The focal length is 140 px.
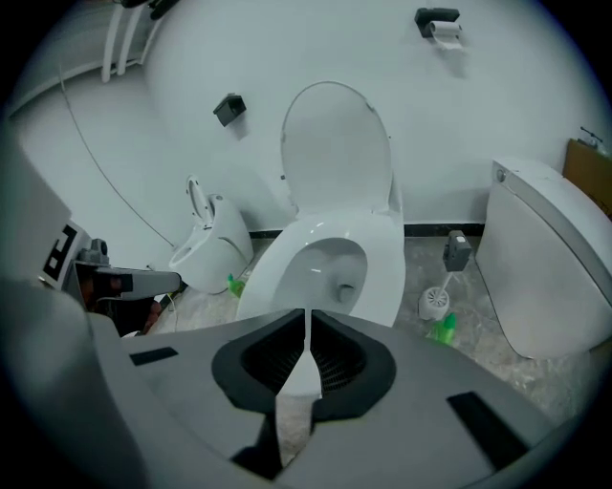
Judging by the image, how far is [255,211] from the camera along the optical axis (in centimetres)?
119.3

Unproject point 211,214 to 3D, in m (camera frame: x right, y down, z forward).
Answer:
(-0.637, -0.175, 0.855)

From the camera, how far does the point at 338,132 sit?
0.351 m

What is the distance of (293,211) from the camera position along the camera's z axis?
40.48 inches

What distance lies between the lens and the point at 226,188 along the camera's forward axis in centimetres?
115.8

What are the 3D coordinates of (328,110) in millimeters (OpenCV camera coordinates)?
(60, -373, 329)

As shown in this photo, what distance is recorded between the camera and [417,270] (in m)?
0.593

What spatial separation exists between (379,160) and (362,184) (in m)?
0.080

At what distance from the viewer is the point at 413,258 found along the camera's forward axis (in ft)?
2.138

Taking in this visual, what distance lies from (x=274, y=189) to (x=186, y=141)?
1.071 m

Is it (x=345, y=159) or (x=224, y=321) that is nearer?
(x=345, y=159)

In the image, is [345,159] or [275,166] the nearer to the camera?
[345,159]

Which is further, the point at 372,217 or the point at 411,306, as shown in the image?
the point at 411,306

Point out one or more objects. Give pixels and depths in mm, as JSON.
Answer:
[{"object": "raised lid", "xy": [335, 154], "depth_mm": 384}]

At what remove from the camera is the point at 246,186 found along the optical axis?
105.1 centimetres

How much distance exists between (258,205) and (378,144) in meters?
1.001

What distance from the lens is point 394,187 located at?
0.358 meters

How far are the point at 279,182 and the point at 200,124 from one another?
0.858 metres
